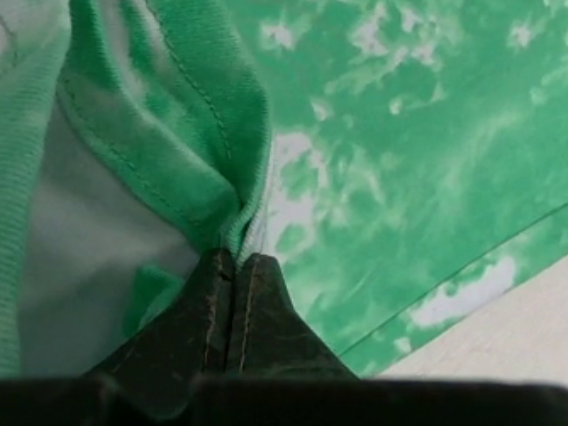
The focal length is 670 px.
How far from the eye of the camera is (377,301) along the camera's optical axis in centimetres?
27.2

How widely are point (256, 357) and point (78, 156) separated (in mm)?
96

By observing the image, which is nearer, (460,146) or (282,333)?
(282,333)

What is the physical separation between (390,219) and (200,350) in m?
0.188

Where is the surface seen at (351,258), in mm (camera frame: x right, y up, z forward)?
(27, -18, 265)

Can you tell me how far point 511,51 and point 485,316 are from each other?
12.0 centimetres

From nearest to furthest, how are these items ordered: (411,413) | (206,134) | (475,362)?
(411,413)
(206,134)
(475,362)

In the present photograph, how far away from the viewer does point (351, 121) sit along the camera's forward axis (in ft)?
0.836

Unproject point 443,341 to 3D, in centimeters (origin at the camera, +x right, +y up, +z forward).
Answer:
(7.2, -5.8, 30.3)

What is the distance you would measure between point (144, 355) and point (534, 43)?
9.69 inches

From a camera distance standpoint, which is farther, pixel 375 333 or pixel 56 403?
pixel 375 333

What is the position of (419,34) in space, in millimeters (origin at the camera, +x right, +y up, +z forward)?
(53, 70, 259)

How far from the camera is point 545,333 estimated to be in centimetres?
33.1

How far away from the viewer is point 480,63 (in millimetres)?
270

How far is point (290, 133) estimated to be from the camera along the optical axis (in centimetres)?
24.4

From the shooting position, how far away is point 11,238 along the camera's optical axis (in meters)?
0.133

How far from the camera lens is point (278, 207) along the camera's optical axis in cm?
24.7

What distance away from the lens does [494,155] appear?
11.32 inches

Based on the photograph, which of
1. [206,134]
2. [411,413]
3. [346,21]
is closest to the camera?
[411,413]

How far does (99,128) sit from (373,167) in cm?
12.8

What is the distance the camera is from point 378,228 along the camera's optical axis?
10.53 inches

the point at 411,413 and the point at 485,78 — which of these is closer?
the point at 411,413
